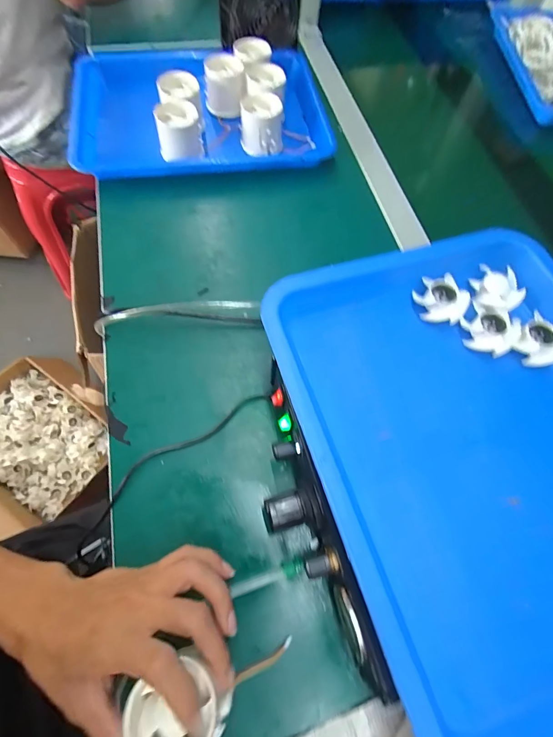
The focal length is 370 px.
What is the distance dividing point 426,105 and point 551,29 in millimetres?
676

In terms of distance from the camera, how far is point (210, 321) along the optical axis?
14.82 inches

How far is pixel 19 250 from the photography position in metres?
1.184

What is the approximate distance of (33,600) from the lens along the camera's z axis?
0.823ft

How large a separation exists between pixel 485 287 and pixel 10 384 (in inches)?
45.37

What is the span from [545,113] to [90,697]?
89.3cm

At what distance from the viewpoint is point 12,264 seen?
1241 mm

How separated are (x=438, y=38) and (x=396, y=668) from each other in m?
1.120

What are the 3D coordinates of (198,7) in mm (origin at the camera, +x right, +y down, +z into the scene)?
(-155, -713, 721)

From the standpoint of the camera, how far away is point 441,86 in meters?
1.126

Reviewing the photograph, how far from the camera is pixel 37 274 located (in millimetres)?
1251

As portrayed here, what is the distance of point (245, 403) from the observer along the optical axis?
13.74 inches

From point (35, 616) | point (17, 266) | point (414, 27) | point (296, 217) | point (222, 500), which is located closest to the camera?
point (35, 616)

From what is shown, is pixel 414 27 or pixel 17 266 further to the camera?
pixel 17 266

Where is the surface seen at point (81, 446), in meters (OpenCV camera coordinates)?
(-0.521, 0.210, 0.976)

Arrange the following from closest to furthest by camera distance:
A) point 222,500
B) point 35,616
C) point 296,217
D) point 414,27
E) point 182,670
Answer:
1. point 182,670
2. point 35,616
3. point 222,500
4. point 296,217
5. point 414,27

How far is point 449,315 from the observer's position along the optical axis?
0.311 m

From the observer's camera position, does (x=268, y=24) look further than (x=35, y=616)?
Yes

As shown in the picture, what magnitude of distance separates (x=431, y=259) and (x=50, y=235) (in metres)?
1.120

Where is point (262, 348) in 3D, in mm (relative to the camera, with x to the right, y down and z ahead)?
(-14, -20, 376)

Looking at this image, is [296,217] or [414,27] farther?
[414,27]

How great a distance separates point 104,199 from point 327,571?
480 millimetres

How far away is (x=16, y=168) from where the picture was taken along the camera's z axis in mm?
852
